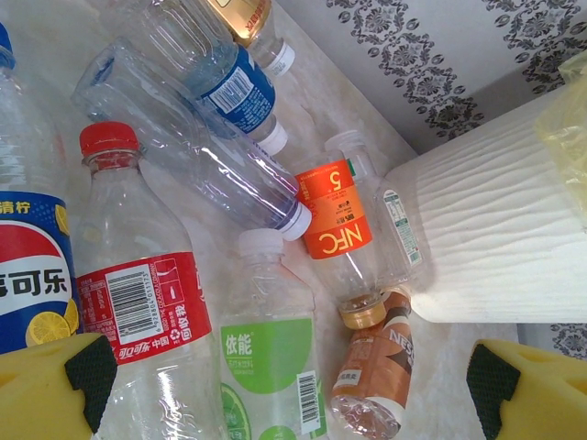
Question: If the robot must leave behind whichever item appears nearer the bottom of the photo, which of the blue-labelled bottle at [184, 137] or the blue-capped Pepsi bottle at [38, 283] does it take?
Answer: The blue-labelled bottle

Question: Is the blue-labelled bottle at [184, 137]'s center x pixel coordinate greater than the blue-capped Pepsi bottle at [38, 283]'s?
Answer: Yes

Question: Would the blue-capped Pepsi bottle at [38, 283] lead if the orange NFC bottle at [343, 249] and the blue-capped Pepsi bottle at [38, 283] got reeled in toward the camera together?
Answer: Yes

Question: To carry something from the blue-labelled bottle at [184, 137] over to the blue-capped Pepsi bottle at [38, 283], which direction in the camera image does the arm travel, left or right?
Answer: Left

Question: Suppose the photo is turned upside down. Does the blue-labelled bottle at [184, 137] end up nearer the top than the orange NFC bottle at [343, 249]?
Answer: No

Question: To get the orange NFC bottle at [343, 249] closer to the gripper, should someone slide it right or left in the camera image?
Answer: Left

